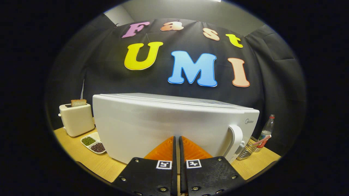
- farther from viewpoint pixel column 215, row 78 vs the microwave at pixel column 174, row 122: pixel column 215, row 78
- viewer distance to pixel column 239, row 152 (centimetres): 13.3
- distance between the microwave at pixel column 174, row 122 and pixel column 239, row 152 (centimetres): 18.0
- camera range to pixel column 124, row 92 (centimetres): 54.8
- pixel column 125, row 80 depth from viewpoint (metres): 0.548
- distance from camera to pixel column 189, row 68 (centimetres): 56.8
